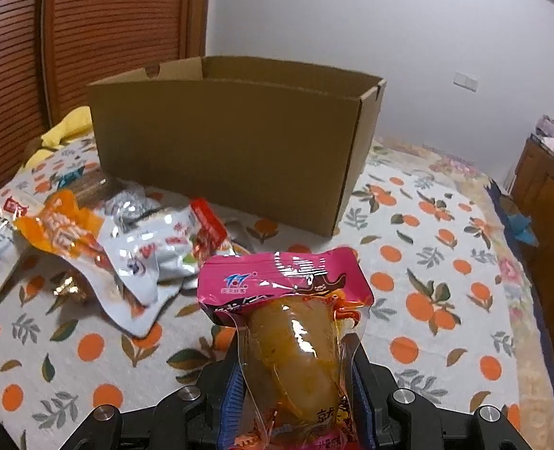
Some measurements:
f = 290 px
Seen from the camera, the surface at (x=167, y=292) lies at a depth of 188 mm.
Looking through the camera, the surface at (x=100, y=202) is about 279 mm away.
The picture puts the surface at (x=312, y=132) at a depth of 207 mm.
Of the surface at (x=395, y=127) and the surface at (x=195, y=301), the camera is farther from the surface at (x=395, y=127).
